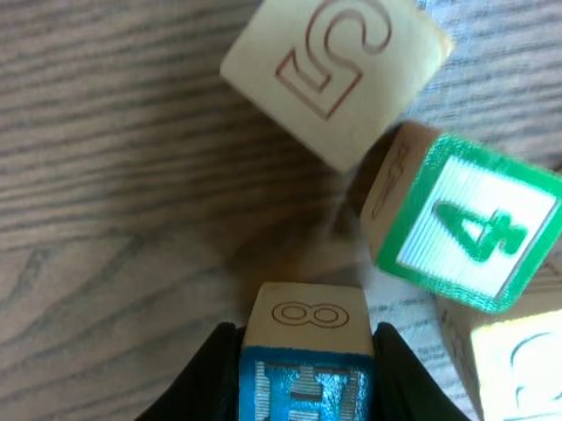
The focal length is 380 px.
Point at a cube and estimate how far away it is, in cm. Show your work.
Pixel: (466, 212)
Endpoints: (434, 291), (493, 151)
Size in the image = √((493 - 434)² + (291 - 151)²) = 152 px
Physical size ≈ 2.9 cm
Depth = focal length · physical size / size in the image = 380 · 2.9 / 152 = 7.2 cm
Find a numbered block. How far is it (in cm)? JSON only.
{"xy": [331, 60], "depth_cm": 6.5}
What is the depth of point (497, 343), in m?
0.08
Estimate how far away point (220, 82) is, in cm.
9.6
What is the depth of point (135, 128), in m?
0.10
